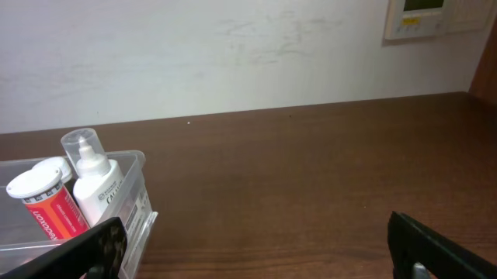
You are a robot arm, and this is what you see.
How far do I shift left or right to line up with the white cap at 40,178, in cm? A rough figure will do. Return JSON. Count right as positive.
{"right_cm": -16}
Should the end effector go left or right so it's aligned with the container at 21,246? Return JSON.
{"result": "left"}
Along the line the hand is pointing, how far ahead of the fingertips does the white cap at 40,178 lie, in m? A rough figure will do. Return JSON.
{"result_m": 0.09}
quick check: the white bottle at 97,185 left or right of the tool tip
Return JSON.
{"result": "left"}
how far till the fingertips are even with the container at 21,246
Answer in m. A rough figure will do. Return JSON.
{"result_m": 0.07}
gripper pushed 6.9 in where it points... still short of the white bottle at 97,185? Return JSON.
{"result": false}
